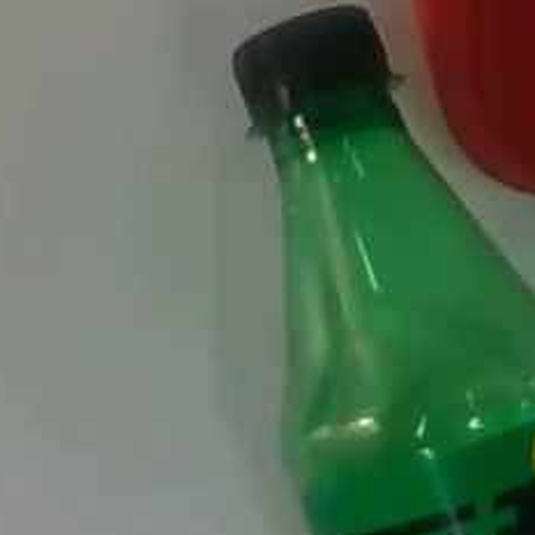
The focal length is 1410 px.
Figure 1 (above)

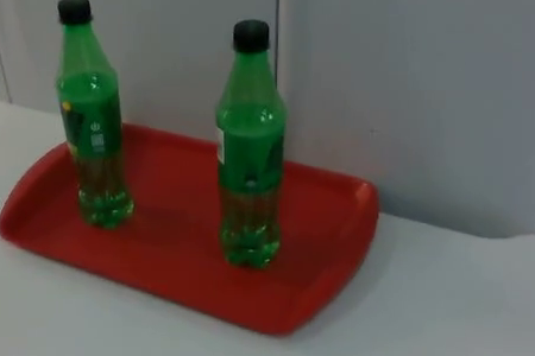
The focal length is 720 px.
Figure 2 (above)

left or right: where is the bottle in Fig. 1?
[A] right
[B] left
A
